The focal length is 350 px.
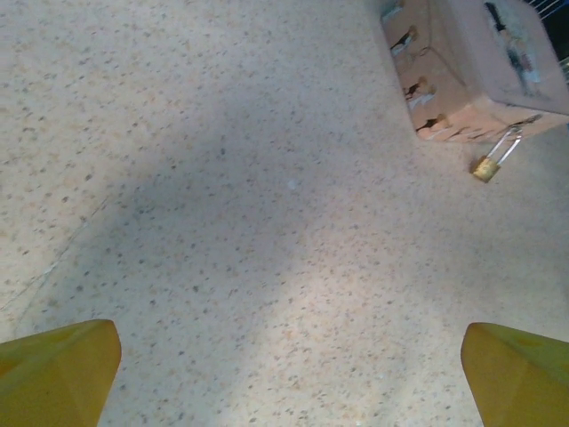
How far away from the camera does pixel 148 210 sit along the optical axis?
227mm

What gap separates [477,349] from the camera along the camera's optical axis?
0.086m

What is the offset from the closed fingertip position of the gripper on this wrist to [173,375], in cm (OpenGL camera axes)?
(-6.8, -6.4, -11.4)

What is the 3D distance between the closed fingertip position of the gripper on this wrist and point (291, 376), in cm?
17.3

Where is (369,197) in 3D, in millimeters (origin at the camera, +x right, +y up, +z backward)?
(82, 15, -335)

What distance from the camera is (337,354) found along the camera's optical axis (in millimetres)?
269

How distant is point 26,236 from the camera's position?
0.189m

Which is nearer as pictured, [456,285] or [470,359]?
[470,359]

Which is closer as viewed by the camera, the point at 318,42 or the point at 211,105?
the point at 211,105

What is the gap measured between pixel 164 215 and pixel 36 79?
4.50 inches

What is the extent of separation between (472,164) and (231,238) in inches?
14.10

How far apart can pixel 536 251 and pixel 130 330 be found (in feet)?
1.706

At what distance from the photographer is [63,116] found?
216 millimetres

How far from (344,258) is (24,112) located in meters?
0.249

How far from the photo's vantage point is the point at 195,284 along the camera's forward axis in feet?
0.750

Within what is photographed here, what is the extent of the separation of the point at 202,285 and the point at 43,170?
11.8cm

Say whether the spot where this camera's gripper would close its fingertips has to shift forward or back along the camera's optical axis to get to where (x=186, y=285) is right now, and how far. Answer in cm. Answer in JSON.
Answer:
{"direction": "forward", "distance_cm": 13.3}

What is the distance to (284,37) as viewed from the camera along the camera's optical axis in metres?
0.337

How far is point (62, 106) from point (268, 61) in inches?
6.89

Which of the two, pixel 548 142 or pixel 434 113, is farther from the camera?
pixel 548 142

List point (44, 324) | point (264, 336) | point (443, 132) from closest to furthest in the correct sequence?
point (44, 324)
point (264, 336)
point (443, 132)

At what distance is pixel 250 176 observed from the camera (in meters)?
0.273

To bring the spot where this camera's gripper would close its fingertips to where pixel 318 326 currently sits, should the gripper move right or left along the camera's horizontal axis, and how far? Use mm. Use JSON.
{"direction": "right", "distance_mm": 25}

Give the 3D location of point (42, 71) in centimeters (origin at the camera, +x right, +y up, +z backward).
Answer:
(-15.3, 8.9, -21.7)

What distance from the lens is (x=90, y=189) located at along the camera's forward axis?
0.696 feet

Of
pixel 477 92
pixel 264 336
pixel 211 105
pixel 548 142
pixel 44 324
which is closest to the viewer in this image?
pixel 44 324

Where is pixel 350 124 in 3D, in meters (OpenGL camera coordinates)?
(0.067, 0.089, -0.350)
